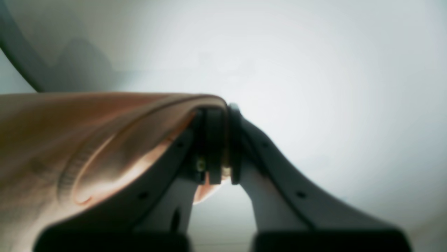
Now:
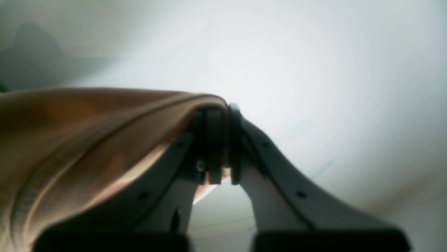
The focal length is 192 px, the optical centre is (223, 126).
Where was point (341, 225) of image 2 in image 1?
on the gripper
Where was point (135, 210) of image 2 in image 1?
on the gripper
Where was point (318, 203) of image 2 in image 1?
on the gripper
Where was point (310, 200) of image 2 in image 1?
on the gripper
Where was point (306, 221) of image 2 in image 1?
on the gripper
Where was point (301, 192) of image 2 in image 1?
on the gripper
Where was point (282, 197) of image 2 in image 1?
on the gripper
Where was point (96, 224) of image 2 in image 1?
on the gripper
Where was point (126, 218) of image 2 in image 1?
on the gripper
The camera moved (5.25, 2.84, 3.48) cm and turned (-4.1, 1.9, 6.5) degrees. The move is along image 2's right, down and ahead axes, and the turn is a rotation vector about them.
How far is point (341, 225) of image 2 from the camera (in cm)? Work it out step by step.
Same point in image 1: it moves with the camera, so can't triangulate
Depth ≈ 4.7 cm
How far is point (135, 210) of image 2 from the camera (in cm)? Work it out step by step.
Same point in image 1: it moves with the camera, so can't triangulate
Depth ≈ 5.2 cm
